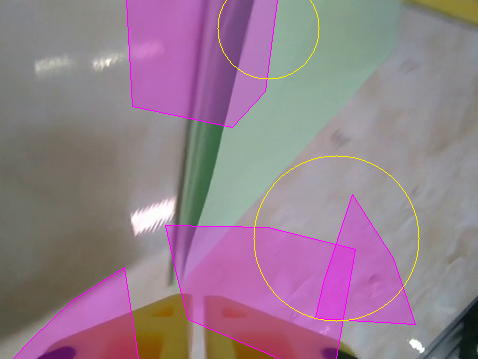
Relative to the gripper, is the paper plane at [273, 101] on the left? No
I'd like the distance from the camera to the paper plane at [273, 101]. Approximately 12.1 centimeters
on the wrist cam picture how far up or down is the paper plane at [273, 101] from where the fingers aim Up 4.5 centimeters
